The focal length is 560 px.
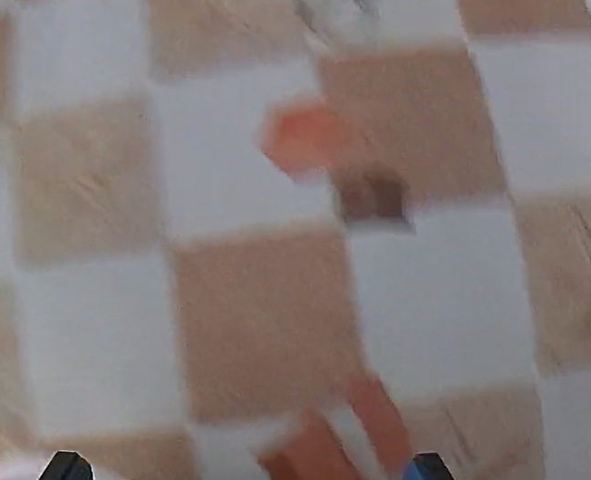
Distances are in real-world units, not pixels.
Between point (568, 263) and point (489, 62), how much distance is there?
90 millimetres

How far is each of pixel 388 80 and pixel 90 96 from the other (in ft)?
0.425

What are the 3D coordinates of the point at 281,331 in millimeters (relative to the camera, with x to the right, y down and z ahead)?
(-5, 34, 208)

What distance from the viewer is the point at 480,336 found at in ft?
0.660

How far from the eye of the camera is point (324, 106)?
0.223 metres

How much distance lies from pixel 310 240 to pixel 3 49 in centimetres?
18.4

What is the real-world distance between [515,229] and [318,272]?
0.262 ft

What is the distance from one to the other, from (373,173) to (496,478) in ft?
0.415

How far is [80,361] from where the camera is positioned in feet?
0.693

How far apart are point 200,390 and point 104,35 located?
0.167 meters

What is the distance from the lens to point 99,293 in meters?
0.216

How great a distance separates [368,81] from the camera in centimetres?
22.4

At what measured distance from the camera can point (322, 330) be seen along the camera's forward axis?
8.15 inches

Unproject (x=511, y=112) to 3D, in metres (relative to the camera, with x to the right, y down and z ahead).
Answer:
(0.090, -0.055, 0.217)

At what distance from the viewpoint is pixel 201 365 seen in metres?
0.207

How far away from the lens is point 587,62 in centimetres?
21.9

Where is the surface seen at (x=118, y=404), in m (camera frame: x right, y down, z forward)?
(-0.070, 0.064, 0.205)

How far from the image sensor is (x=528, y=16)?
0.737 ft
